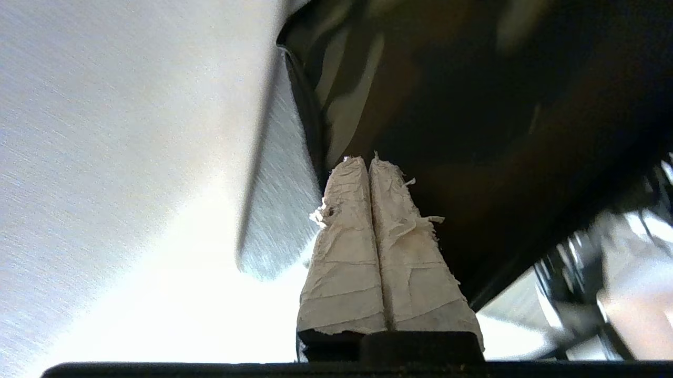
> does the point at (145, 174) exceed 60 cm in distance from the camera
no
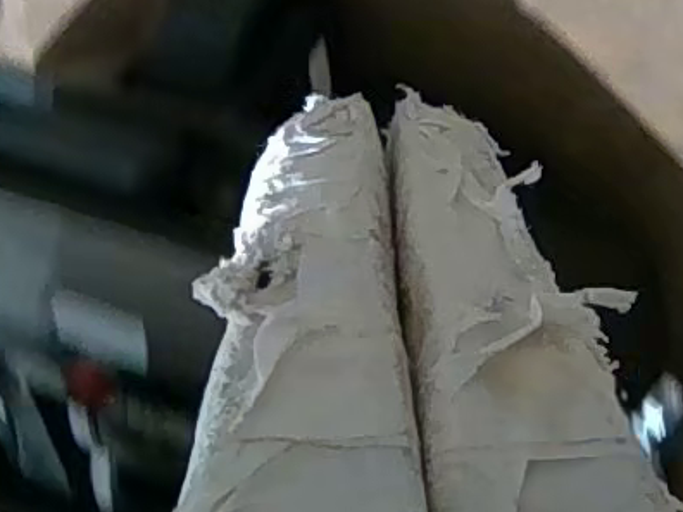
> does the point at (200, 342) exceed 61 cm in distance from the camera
no
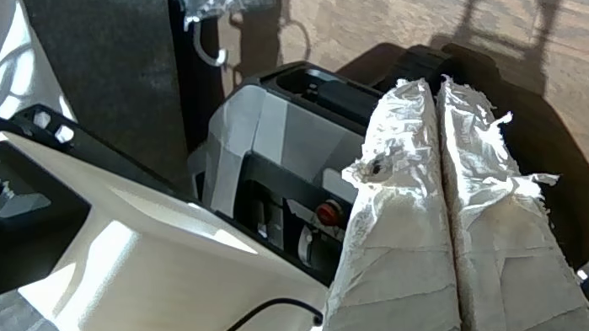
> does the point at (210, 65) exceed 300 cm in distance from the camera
no
